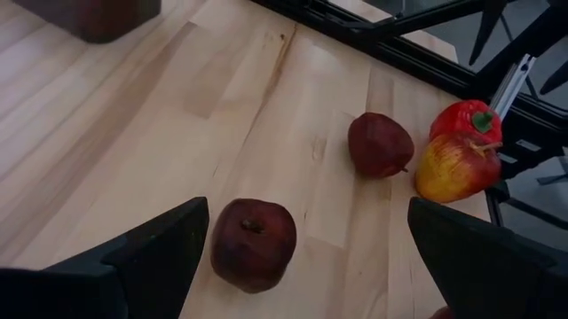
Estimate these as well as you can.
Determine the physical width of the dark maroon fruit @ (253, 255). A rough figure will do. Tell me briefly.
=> About 6 cm.
